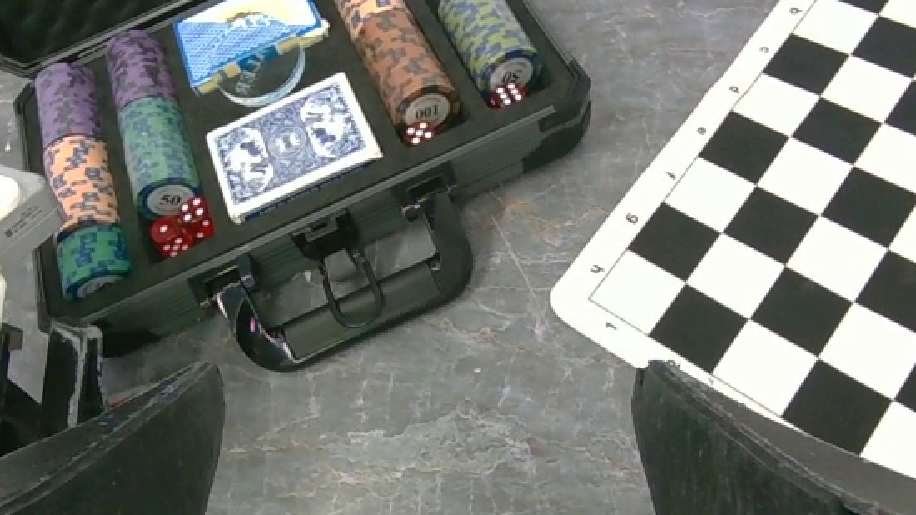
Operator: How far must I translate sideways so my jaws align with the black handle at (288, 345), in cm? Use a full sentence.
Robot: Centering the tool tip on the black handle at (288, 345) calls for a sideways translation of 7.8 centimeters to the left.
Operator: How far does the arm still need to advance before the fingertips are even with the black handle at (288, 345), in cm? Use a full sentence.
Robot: Only counting the approach direction, the black handle at (288, 345) is forward of the fingertip plane by 14.6 centimeters.
